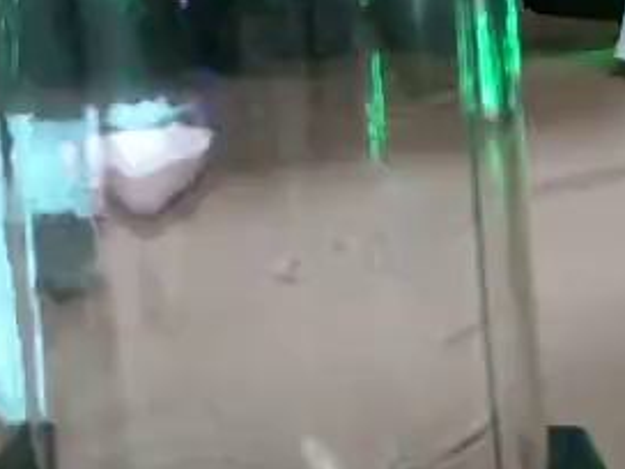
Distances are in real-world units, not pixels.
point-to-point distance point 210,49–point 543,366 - 18 cm
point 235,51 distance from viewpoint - 10 cm
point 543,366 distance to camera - 25 cm
